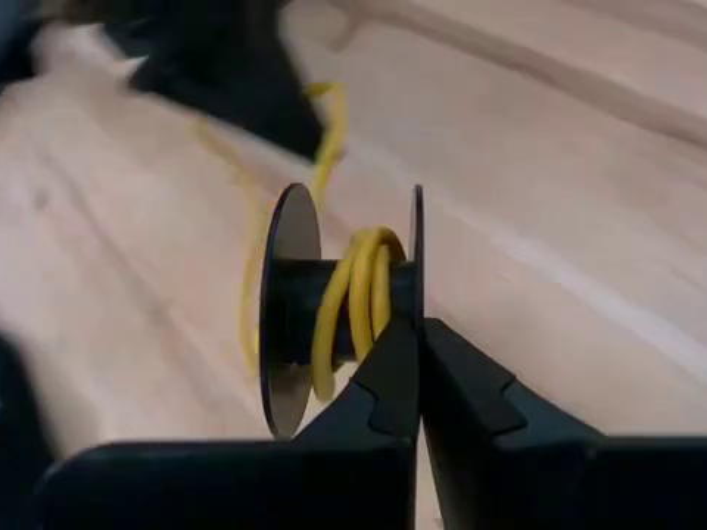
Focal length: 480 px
Operator: Quick one: the point at (539, 283) or the black spool located at (296, 311), which is farther out from the camera?
[A] the black spool located at (296, 311)
[B] the point at (539, 283)
Robot: B
Operator: Depth estimate for the point at (404, 115), please.
[A] 72 millimeters
[B] 133 millimeters
[C] 246 millimeters
[D] 39 millimeters
Robot: C
Operator: what depth is the point at (21, 471) at
[A] 481 millimeters
[B] 281 millimeters
Robot: B
Operator: Give me the range from the camera to the point at (497, 181).
[A] 448 millimeters
[B] 104 millimeters
[C] 215 millimeters
[D] 931 millimeters
Robot: C
Operator: Work out how far the point at (227, 89) is from the camera's viewpoint.
[A] 180 millimeters
[B] 98 millimeters
Robot: A
